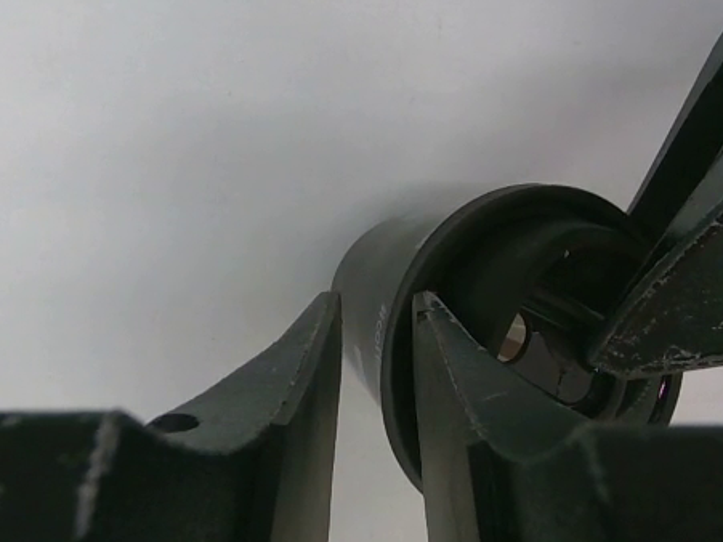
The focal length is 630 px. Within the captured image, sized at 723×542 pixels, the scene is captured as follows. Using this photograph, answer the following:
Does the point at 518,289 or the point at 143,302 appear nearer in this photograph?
the point at 518,289

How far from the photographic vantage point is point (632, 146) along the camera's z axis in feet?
0.86

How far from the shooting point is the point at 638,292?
0.427ft

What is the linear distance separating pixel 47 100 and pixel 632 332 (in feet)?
0.57

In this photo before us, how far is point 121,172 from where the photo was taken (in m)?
0.20

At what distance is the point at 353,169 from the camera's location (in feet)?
0.73

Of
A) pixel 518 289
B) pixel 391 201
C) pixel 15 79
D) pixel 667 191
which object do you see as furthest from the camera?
pixel 391 201

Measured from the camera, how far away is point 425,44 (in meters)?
0.22

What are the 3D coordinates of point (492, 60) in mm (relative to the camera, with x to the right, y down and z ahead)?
(50, -80, 233)

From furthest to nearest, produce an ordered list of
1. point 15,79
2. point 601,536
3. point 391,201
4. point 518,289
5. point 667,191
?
1. point 391,201
2. point 15,79
3. point 667,191
4. point 518,289
5. point 601,536

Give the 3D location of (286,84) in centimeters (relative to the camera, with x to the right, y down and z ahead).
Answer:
(-2.5, -6.3, 21.0)

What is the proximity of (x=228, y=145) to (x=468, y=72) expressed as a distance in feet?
0.31

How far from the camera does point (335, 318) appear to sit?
12.9cm

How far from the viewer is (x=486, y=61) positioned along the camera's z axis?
0.764 feet

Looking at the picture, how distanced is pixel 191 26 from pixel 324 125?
0.05 metres

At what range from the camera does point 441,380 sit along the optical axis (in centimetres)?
9.4

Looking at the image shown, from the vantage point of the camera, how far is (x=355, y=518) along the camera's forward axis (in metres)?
0.25

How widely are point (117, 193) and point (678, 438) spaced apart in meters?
0.19

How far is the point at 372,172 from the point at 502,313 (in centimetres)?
10.5

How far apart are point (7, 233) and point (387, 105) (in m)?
0.13

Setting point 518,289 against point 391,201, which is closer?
point 518,289

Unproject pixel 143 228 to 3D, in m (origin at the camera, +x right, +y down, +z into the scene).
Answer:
(-0.070, -0.014, 0.203)

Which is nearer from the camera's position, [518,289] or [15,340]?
[518,289]
